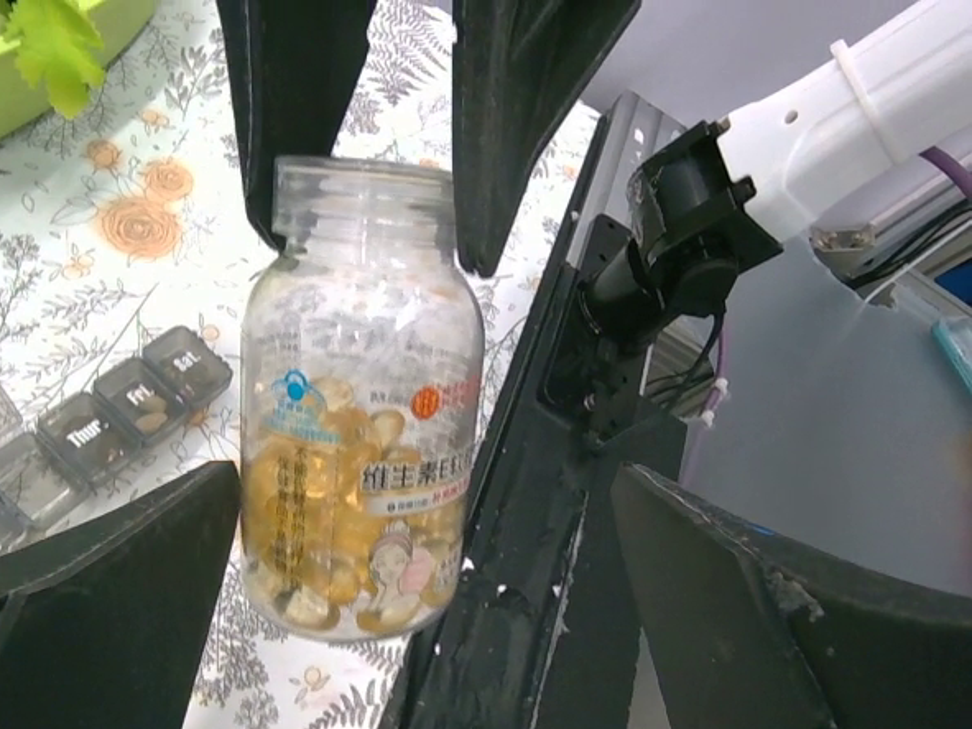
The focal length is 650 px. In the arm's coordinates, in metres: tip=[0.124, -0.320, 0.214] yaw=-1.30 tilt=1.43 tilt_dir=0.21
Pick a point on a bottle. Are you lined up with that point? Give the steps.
Bottle: at (364, 338)
Where the gripper would land, going straight down: (426, 478)
Error right in the picture ≈ -0.028 m
Error up in the picture ≈ 0.006 m
Picture right, in the arm's axes = (cos(yaw), sin(yaw)) = (cos(-1.30), sin(-1.30)) = (0.267, -0.964)
Picture up, in the arm's axes = (-sin(yaw), cos(yaw)) = (0.964, 0.267)
Move = error right × picture right + error up × picture up = -0.028 × (0.267, -0.964) + 0.006 × (0.964, 0.267) = (-0.002, 0.029) m
New position = tip + move = (0.124, -0.320) + (-0.002, 0.029) = (0.122, -0.291) m
Distance to move = √((-0.002)² + 0.029²) = 0.029 m
Lined up (within 0.02 m)? 0.029 ≥ 0.02, so no
